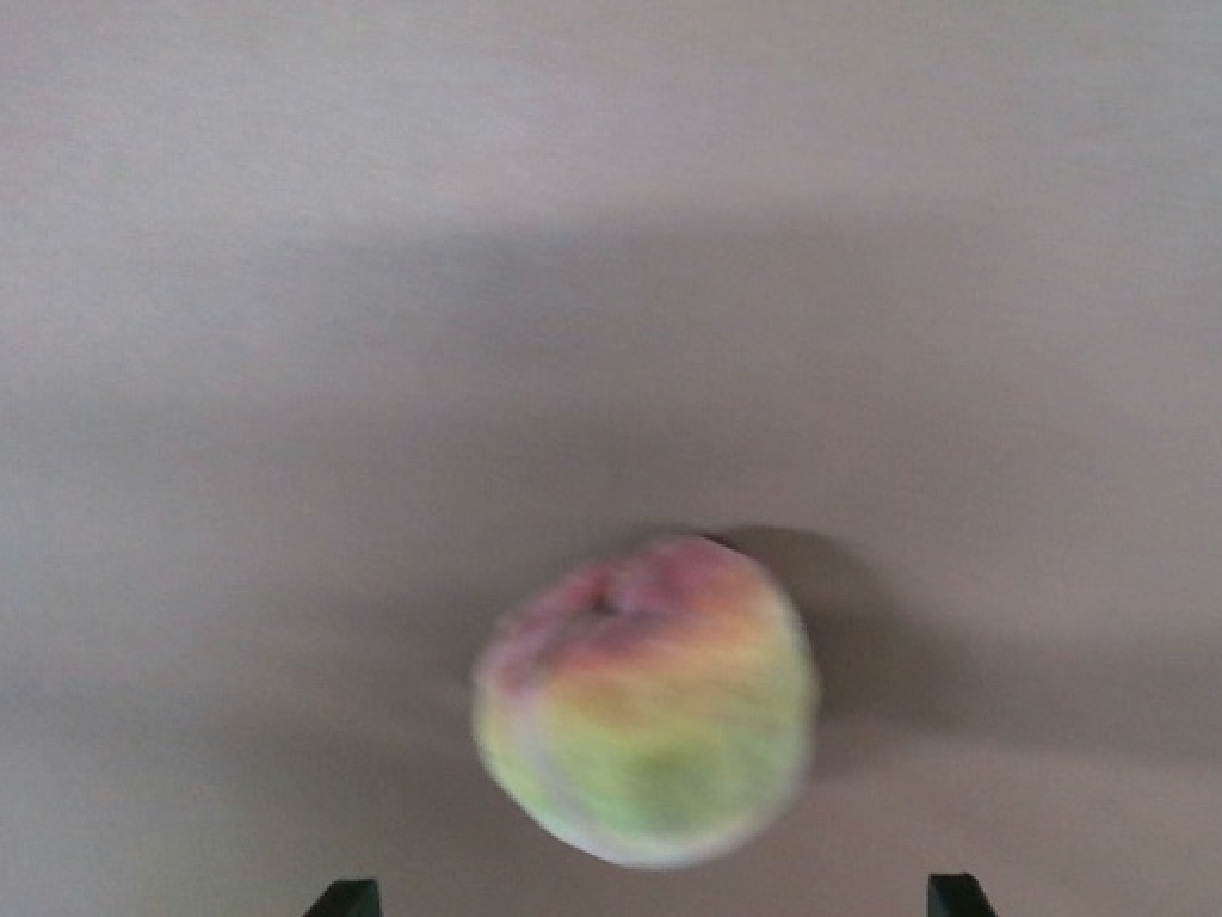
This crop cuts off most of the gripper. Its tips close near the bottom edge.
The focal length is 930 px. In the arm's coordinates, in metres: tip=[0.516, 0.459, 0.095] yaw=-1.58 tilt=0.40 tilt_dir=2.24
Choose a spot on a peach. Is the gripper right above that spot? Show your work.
Peach: pixel (645, 698)
Spot straight below the gripper: (708, 796)
Error right in the image ~ -0.013 m
Error up in the image ~ 0.021 m
Image right, in the arm's axes = (cos(yaw), sin(yaw)) = (cos(-1.58), sin(-1.58)) = (-0.009, -1.000)
Image up, in the arm's axes = (-sin(yaw), cos(yaw)) = (1.000, -0.009)
Move = error right * image right + error up * image up = -0.013 * (-0.009, -1.000) + 0.021 * (1.000, -0.009) = (0.021, 0.013) m
Target = tip + move = (0.516, 0.459) + (0.021, 0.013) = (0.537, 0.472) m
Distance to move = sqrt(0.021**2 + 0.013**2) = 0.025 m
Lined up (within 0.02 m)? 0.025 >= 0.02, so no
